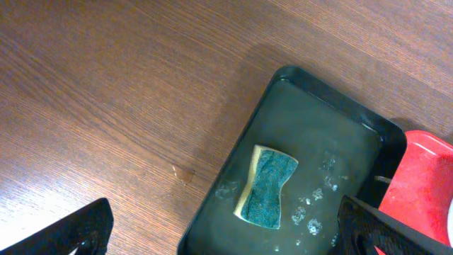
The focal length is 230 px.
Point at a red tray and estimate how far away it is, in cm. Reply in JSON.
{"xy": [415, 202], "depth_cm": 31.5}
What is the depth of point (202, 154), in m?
0.303
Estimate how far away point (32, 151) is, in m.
0.289
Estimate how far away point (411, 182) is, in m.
0.317
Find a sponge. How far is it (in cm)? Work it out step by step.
Location: (272, 165)
Opposite edges: (255, 224), (278, 151)
Apparent size = sqrt((278 - 255)^2 + (224 - 151)^2) = 77 px
True size: about 8.9 cm
Depth = focal length * true size / apparent size = 230 * 8.9 / 77 = 26.6 cm
